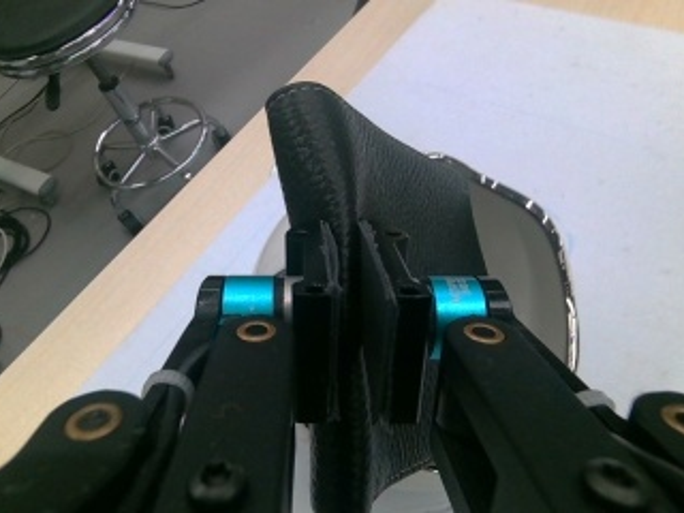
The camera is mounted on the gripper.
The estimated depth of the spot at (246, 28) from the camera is 157 cm.
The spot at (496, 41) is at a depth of 39 cm.
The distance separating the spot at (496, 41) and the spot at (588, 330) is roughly 25 cm.
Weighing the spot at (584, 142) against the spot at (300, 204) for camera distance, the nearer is the spot at (300, 204).
